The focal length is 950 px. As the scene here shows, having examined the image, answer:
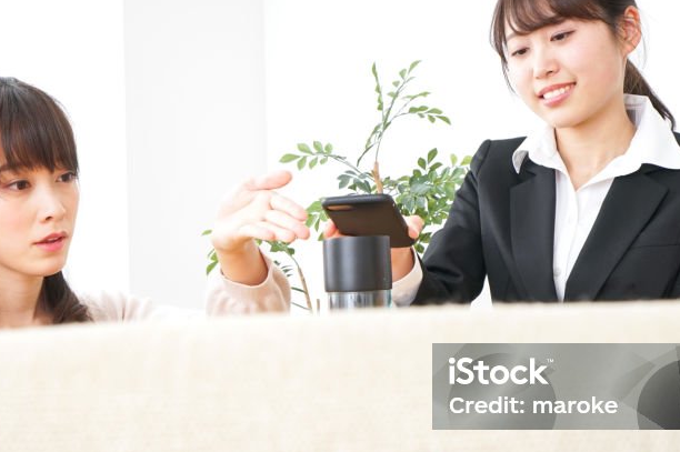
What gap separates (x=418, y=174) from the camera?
3.05 m

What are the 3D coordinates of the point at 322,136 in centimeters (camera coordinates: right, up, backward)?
(-8, 42, -444)

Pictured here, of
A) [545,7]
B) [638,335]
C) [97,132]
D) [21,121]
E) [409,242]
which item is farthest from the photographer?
[97,132]

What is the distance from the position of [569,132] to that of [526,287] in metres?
0.31

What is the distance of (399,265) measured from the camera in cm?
139

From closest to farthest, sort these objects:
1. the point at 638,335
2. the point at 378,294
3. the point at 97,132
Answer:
the point at 638,335 < the point at 378,294 < the point at 97,132

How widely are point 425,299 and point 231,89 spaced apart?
308 centimetres

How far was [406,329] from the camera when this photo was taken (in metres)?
0.31

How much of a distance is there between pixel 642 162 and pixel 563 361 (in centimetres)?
145

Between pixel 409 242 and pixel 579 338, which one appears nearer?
pixel 579 338

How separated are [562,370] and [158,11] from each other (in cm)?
403

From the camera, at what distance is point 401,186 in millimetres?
3097

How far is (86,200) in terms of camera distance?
13.0ft

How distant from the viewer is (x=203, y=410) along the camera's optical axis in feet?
1.01

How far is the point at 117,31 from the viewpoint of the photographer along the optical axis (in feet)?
13.0

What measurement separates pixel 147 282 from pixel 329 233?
295cm

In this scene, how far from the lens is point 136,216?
3953 millimetres

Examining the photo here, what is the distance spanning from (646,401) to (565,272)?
4.66ft

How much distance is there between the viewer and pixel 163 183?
408 centimetres

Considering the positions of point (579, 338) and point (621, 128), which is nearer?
point (579, 338)

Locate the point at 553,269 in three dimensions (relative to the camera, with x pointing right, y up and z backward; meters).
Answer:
(0.38, -0.08, -1.69)

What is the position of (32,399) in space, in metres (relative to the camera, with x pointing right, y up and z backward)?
(-0.10, -0.06, -0.31)

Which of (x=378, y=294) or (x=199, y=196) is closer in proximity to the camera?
(x=378, y=294)
